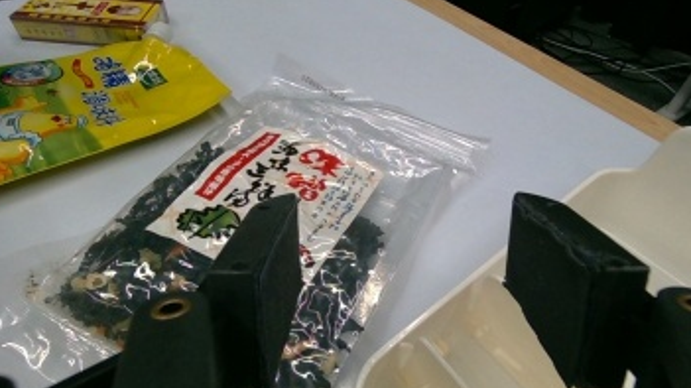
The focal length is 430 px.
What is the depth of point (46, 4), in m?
0.406
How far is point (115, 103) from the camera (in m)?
0.338
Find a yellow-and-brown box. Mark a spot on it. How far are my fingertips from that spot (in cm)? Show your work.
Where the fingertips would meet: pixel (401, 218), depth ≈ 11.2 cm
Yellow-and-brown box: pixel (62, 16), depth ≈ 39.5 cm
Ahead = object depth - fingertip depth = 39.5 - 11.2 = 28.3 cm
Right of the fingertips ≈ -29.3 cm
Down from the fingertips ≈ -17.1 cm
Total distance = sqrt(ahead^2 + right^2 + down^2) = sqrt(28.3^2 + (-29.3)^2 + (-17.1)^2) = 44.2 cm
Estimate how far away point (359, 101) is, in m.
0.379
